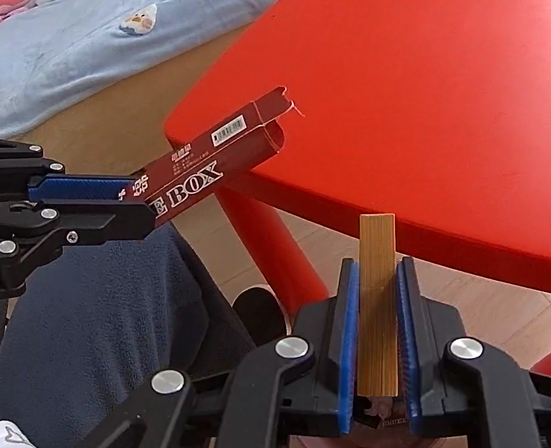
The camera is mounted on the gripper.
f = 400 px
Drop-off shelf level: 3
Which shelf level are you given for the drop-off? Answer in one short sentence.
The drop-off shelf level is 3.

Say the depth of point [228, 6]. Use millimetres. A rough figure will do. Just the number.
706

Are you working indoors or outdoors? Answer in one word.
Indoors

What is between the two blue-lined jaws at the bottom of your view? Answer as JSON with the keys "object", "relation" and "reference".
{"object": "wooden piece", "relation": "between", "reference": "blue-lined jaws"}

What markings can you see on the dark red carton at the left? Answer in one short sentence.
It has white lettering that includes the word BOX, and a black-and-white barcode.

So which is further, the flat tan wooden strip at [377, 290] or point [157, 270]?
point [157, 270]

